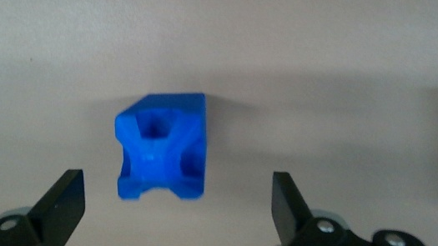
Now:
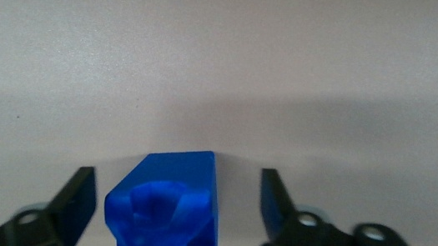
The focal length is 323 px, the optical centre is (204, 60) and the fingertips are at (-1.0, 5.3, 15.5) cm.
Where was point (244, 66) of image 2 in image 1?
[234, 20]
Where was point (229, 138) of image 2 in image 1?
[219, 83]
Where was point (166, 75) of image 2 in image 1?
[164, 25]
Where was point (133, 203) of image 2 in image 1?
[137, 121]
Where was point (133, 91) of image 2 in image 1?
[134, 39]
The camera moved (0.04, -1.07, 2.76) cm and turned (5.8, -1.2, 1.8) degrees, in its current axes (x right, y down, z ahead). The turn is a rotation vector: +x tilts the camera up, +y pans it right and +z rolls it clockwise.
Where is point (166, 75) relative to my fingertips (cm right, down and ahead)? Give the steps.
Same point in image 1: (164, 25)
Lens distortion: small
Without the rotation = (164, 25) rotated by (-5.8, 1.2, -1.8) degrees = (171, 59)
Disparity in y = 59 − 75 = -16 px
Pixels from centre = 59 − 60 = -1 px
Depth = (focal length × move down − pixels from centre × move ahead) ÷ disparity = (323 × (-1.07) − (-1) × 2.76) ÷ (-16) = (-345.61 − (-2.76)) ÷ (-16) = -342.85 ÷ (-16) = 21.4 cm
Right of the camera = (x − centre x) × depth ÷ focal length = (166 − 204) × 21.4 ÷ 323 = -2.5 cm
Down from the camera = (y − centre y) × depth ÷ focal length = (75 − 60) × 21.4 ÷ 323 = 1.0 cm
Offset = (right, down, depth) − fingertips = (-2.5, 1.0, 21.4) − (-1.0, 5.3, 15.5) = (-1.5, -4.3, 5.9) cm
Between the fingers? no
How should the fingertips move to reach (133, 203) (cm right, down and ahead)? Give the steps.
Same point in image 1: (137, 121)
Lens distortion: small
Without the rotation = (137, 121) rotated by (-5.8, 1.2, -1.8) degrees = (145, 157)
Disparity in y = 157 − 203 = -46 px
Pixels from centre = 157 − 60 = 97 px
Depth = (focal length × move down − pixels from centre × move ahead) ÷ disparity = (323 × (-1.07) − 97 × 2.76) ÷ (-46) = (-345.61 − 267.72) ÷ (-46) = -613.33 ÷ (-46) = 13.3 cm
Right of the camera = (x − centre x) × depth ÷ focal length = (133 − 204) × 13.3 ÷ 323 = -2.9 cm
Down from the camera = (y − centre y) × depth ÷ focal length = (203 − 60) × 13.3 ÷ 323 = 5.9 cm
Offset = (right, down, depth) − fingertips = (-2.9, 5.9, 13.3) − (-1.0, 5.3, 15.5) = (-1.9, 0.6, -2.2) cm
Between the fingers? yes
